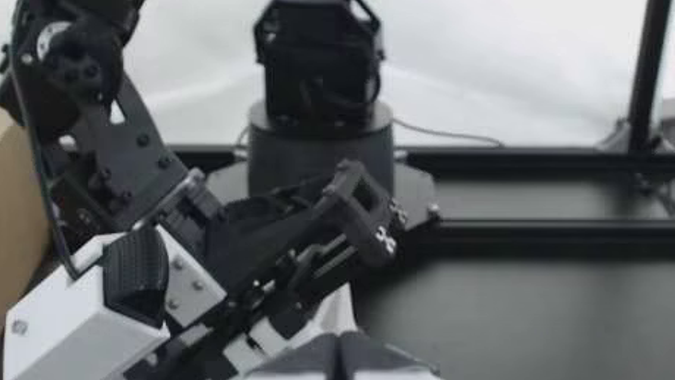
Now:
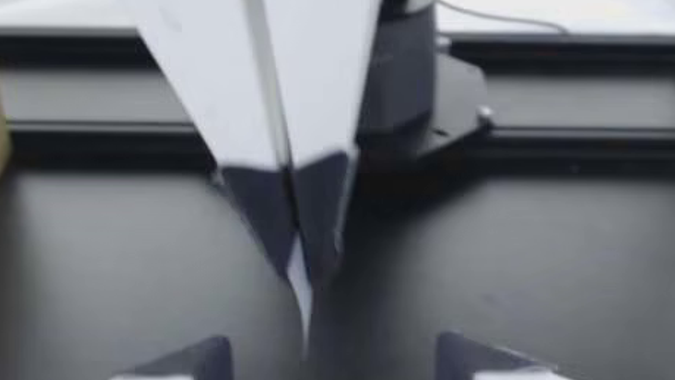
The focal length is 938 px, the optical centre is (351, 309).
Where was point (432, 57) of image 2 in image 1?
[390, 166]
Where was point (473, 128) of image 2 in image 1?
[423, 220]
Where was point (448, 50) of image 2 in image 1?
[404, 160]
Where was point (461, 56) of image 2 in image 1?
[415, 165]
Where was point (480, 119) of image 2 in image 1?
[430, 214]
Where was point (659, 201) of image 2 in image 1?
[575, 276]
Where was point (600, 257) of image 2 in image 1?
[526, 318]
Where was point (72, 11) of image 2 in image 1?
hidden
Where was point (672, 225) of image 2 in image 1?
[584, 293]
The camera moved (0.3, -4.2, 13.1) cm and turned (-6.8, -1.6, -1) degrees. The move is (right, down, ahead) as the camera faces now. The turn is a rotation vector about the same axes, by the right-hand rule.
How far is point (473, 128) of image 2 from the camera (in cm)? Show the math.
Match in image 1: (423, 220)
Lens distortion: small
Corrected for the turn = (423, 220) rotated by (6.8, 1.6, 1) degrees = (454, 107)
Disparity in y = 107 − 128 = -21 px
Pixels from centre = 107 − 309 = -202 px
Depth = (focal length × move down − pixels from centre × move ahead) ÷ disparity = (938 × (-4.2) − (-202) × 13.1) ÷ (-21) = (-3939.6 − (-2646.2)) ÷ (-21) = -1293.4 ÷ (-21) = 61.6 cm
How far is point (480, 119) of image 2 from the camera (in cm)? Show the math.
Match in image 1: (430, 214)
Lens distortion: small
Corrected for the turn = (430, 214) rotated by (6.8, 1.6, 1) degrees = (461, 101)
Disparity in x = 461 − 480 = -19 px
Pixels from centre = 461 − 351 = 110 px
Depth = (focal length × move right − pixels from centre × move ahead) ÷ disparity = (938 × 0.3 − 110 × 13.1) ÷ (-19) = (281.4 − 1441) ÷ (-19) = -1159.6 ÷ (-19) = 61.0 cm
